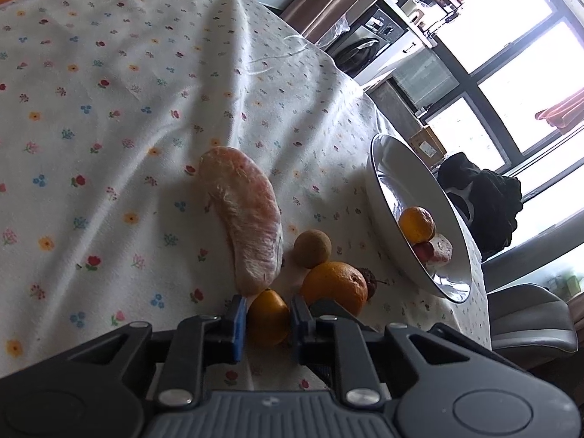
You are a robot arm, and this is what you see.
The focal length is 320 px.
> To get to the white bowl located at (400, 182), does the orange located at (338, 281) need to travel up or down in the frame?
Up
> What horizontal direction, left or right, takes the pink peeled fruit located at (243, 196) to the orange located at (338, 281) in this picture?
Right
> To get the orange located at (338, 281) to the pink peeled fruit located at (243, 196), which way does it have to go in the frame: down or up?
Up
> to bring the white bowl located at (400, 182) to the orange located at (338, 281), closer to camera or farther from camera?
Closer
